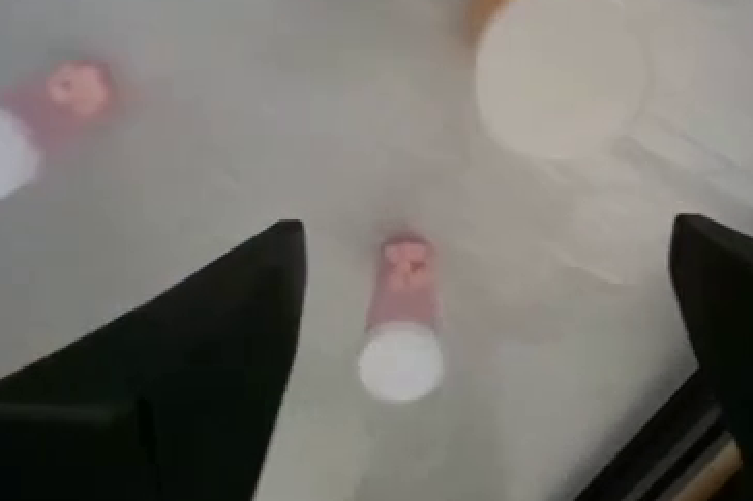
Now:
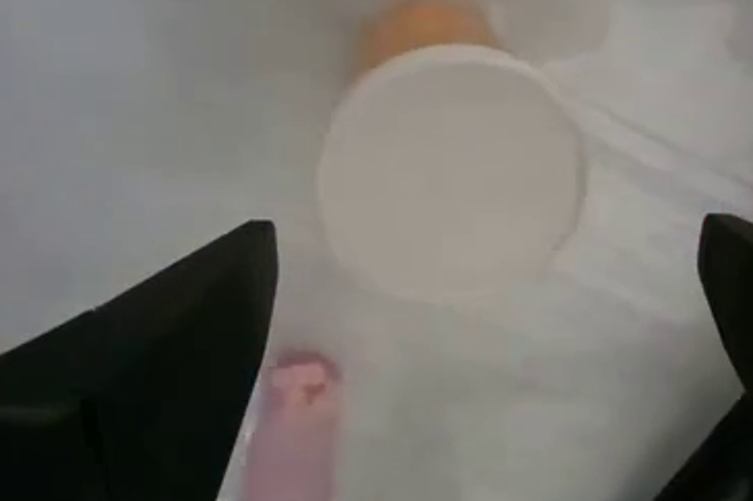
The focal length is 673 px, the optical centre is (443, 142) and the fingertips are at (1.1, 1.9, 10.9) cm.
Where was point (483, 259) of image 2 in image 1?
[579, 130]
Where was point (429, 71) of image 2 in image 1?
out of view
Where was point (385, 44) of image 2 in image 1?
out of view
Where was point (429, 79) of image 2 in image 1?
[557, 2]
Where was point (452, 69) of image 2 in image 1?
out of view
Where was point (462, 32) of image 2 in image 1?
out of view
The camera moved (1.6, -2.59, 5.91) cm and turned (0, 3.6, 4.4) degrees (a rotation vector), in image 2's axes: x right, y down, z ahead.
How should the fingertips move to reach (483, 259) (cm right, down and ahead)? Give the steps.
In image 1: (579, 130)
Lens distortion: small
With the camera's turn undone = (579, 130) rotated by (0, -3.6, -4.4) degrees = (534, 121)
Shift in y = 121 - 259 = -138 px
Pixels from centre = 121 - 142 = -21 px
Depth = (focal length * move down - pixels from centre * move ahead) / shift = (673 * (-2.59) - (-21) * 5.91) / (-138) = (-1743.07 - (-124.11)) / (-138) = -1618.96 / (-138) = 11.7 cm
Right of the camera = (x - centre x) * depth / focal length = (483 - 443) * 11.7 / 673 = 0.7 cm
Down from the camera = (y - centre y) * depth / focal length = (259 - 142) * 11.7 / 673 = 2.0 cm
Offset = (right, down, depth) - fingertips = (0.7, 2.0, 11.7) - (1.1, 1.9, 10.9) = (-0.4, 0.1, 0.8) cm
If I closed now, would that point be between the fingertips? maybe
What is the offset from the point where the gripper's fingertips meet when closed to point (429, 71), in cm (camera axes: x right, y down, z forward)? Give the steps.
In image 1: out of view, so can't triangulate
Estimated depth ~ 10.3 cm
Right of the camera = (x - centre x) * depth / focal length = (429 - 443) * 10.3 / 673 = -0.2 cm
Down from the camera = (y - centre y) * depth / focal length = (71 - 142) * 10.3 / 673 = -1.1 cm
Offset = (right, down, depth) - fingertips = (-0.2, -1.1, 10.3) - (1.1, 1.9, 10.9) = (-1.3, -3.0, -0.6) cm
If I closed now, would that point be between the fingertips? no
